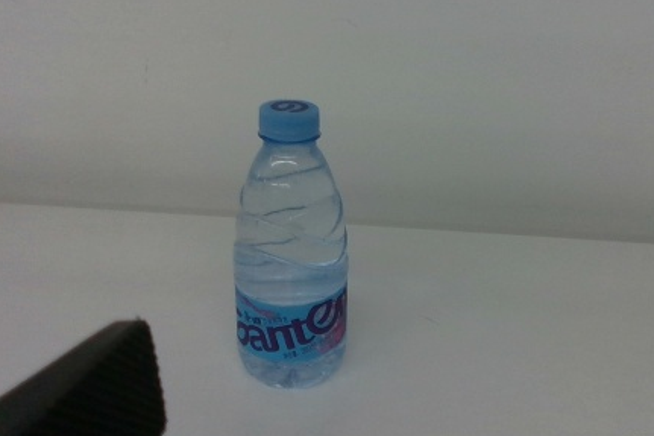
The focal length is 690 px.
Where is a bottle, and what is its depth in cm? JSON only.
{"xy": [290, 230], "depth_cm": 36.2}
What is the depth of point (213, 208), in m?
0.664
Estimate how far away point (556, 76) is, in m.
0.600
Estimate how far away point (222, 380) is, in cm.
41.0
